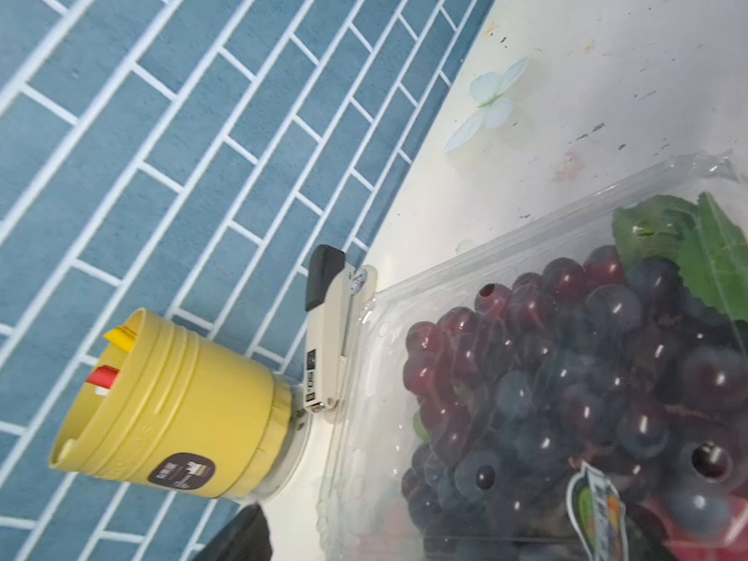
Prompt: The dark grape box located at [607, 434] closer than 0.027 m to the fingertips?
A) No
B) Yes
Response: A) No

